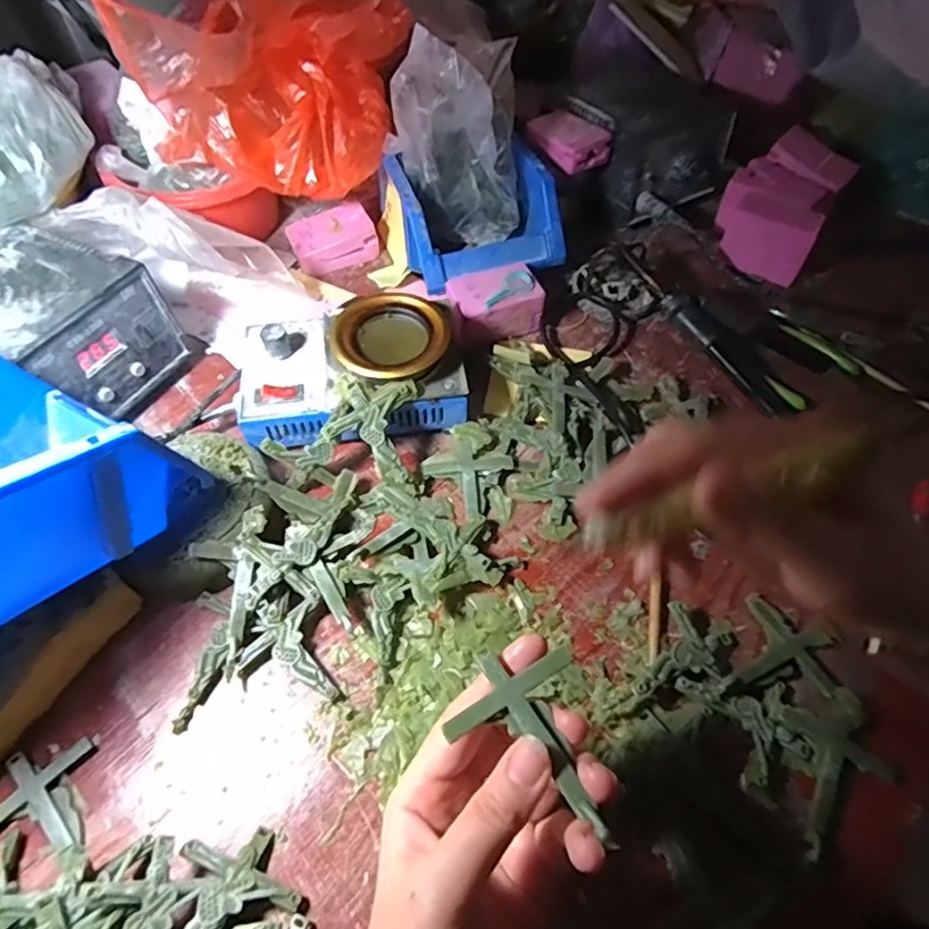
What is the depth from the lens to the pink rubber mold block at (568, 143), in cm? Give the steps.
Opposite edges: (526, 136), (611, 136)
True span across the view ≈ 7.6 cm
Span in the image = 611 - 526 = 85 px
Focal length ≈ 600 px
Distance = focal length * true span / span in the image = 600 * 7.6 / 85 = 53.6 cm
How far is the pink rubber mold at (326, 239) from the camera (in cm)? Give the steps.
Opposite edges: (294, 256), (374, 224)
True span across the view ≈ 7.6 cm
Span in the image = sqrt((374 - 294)^2 + (256 - 224)^2) = 86 px
Distance = focal length * true span / span in the image = 600 * 7.6 / 86 = 53.0 cm
